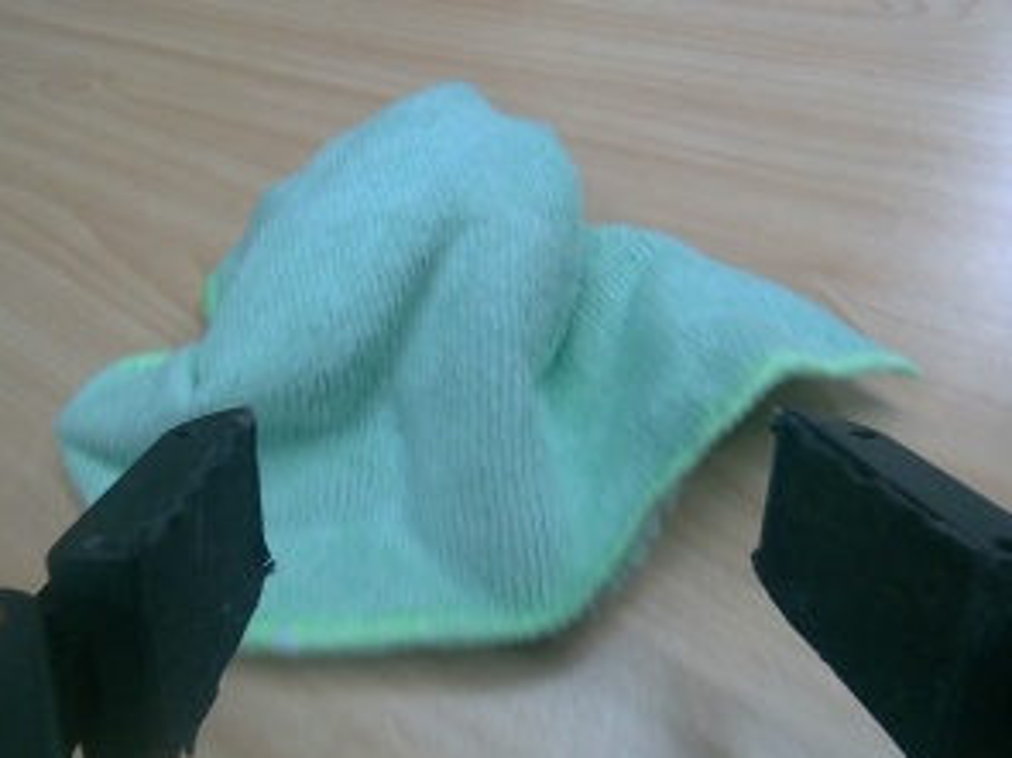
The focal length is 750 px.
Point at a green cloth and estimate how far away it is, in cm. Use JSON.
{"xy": [492, 358], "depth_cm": 15.0}
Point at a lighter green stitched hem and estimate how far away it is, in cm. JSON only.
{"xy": [403, 629], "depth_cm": 13.9}
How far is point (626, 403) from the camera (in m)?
0.156
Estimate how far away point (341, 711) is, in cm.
14.0
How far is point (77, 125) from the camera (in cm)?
29.5
